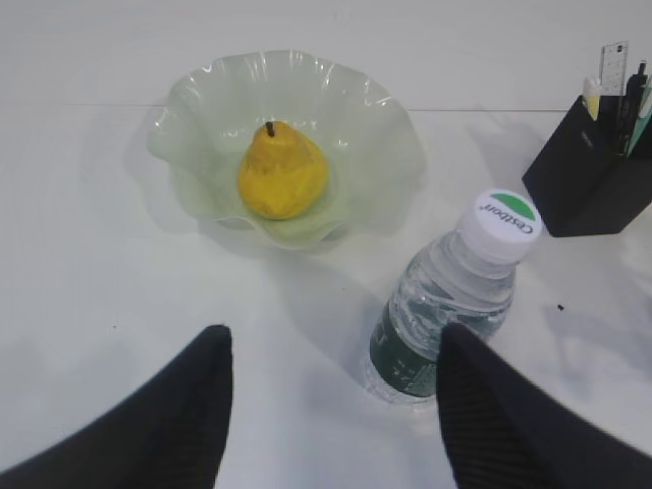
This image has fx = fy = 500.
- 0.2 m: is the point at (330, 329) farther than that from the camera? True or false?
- True.
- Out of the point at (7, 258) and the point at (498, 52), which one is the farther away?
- The point at (498, 52).
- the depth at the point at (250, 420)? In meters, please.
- 0.321 m.
